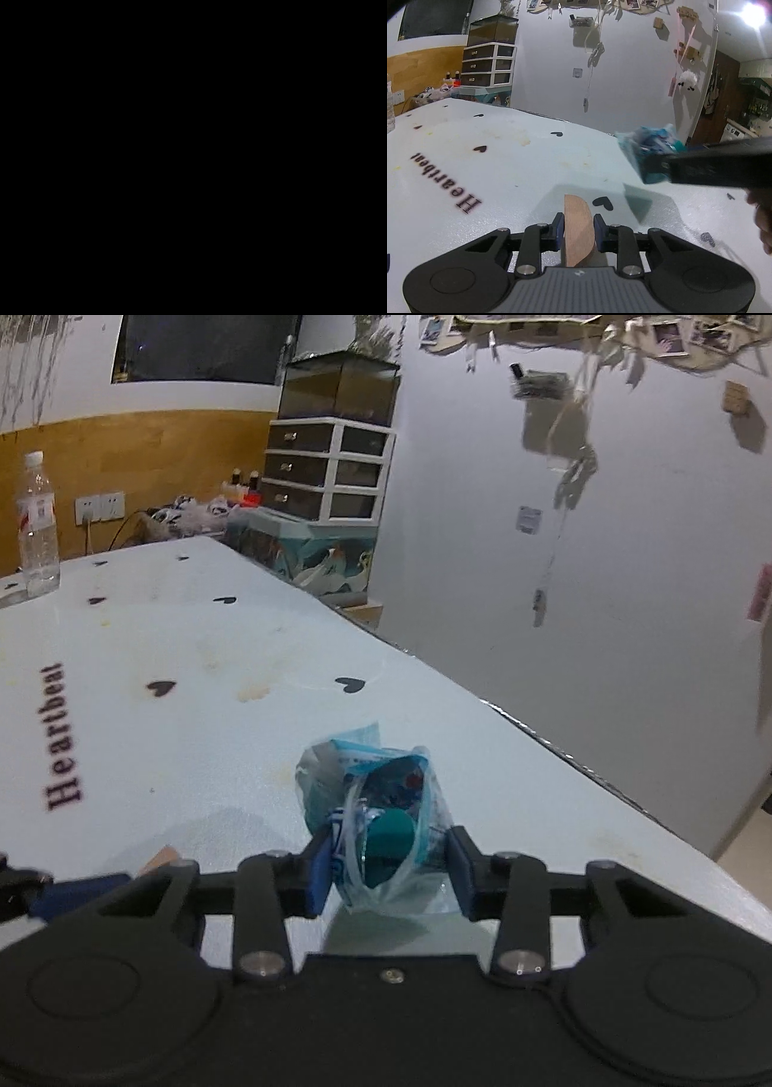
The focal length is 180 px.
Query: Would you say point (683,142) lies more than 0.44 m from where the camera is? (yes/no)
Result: yes
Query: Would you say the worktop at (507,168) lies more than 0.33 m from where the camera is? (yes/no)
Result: no
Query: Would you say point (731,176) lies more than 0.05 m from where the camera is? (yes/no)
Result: yes
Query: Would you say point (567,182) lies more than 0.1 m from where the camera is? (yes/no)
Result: yes
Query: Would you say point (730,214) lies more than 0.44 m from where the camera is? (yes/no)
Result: no
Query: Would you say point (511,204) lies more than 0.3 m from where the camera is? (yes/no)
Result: no
